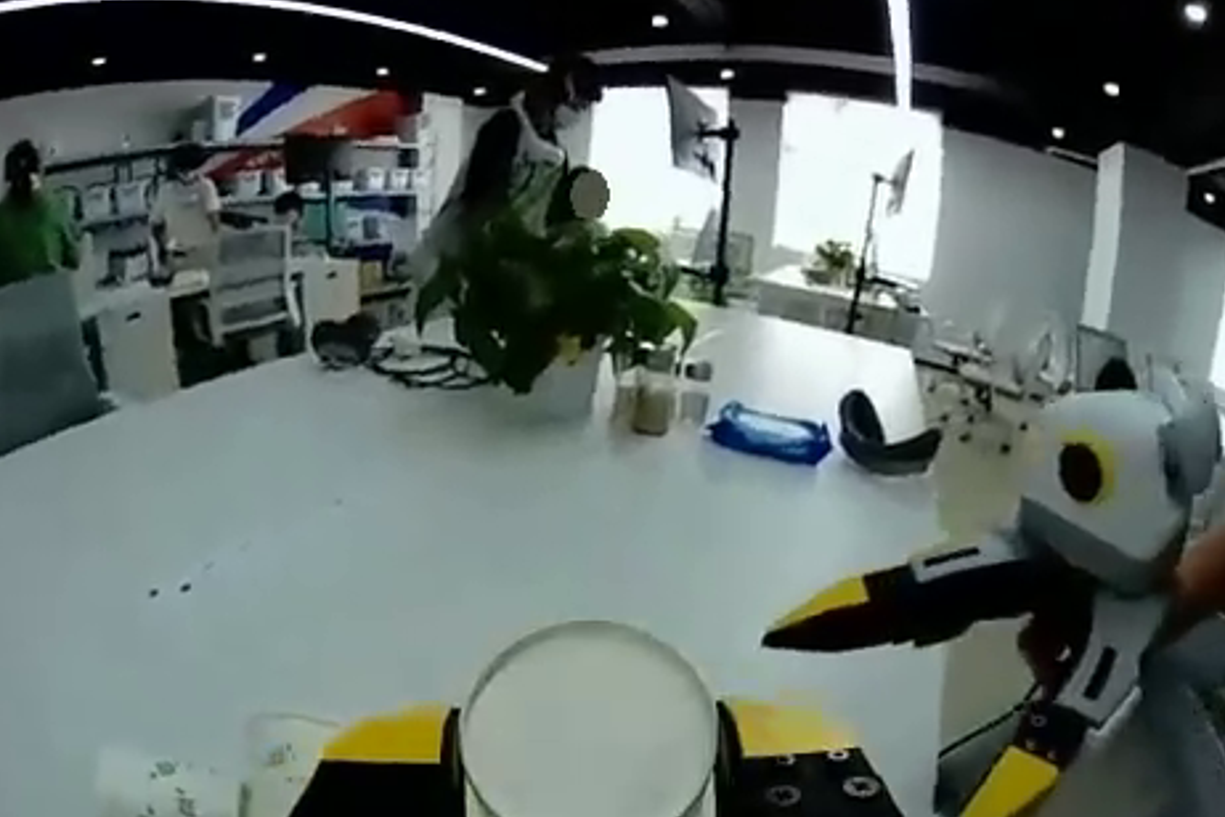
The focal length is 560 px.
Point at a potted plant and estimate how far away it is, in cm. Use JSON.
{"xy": [552, 298], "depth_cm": 69.3}
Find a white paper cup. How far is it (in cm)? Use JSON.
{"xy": [587, 722], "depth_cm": 10.1}
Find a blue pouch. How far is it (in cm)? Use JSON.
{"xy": [746, 431], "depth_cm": 77.2}
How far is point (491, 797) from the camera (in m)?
0.089
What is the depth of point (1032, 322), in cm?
395.4
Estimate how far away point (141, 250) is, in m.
3.538
